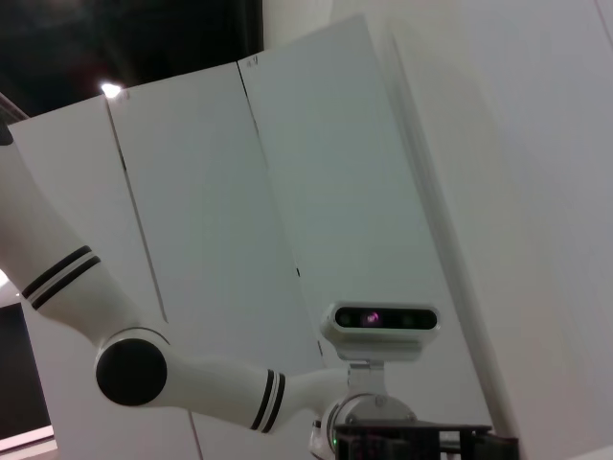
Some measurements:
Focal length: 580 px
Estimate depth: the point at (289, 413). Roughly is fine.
2 feet
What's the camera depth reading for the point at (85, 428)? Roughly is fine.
5 feet
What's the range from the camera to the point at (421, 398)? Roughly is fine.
4 feet
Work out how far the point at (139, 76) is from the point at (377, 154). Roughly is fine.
11 feet
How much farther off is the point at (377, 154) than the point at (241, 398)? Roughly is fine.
3 feet
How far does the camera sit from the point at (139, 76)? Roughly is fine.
14 feet
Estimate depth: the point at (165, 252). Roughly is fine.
5 feet
